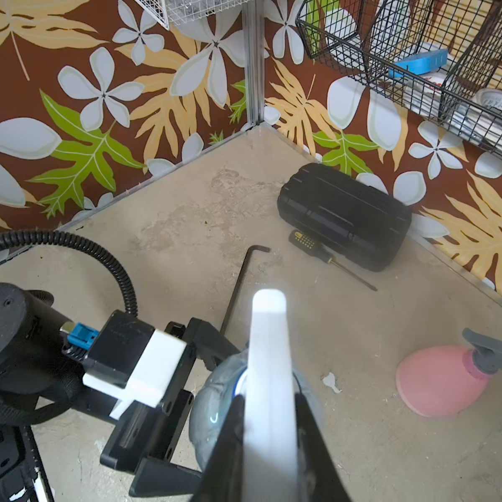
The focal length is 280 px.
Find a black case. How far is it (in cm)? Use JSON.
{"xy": [347, 215], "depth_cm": 53.2}
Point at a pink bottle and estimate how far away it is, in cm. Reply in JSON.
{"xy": [444, 375], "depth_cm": 34.9}
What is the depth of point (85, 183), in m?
0.630
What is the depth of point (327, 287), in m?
0.531
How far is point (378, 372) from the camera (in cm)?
45.2
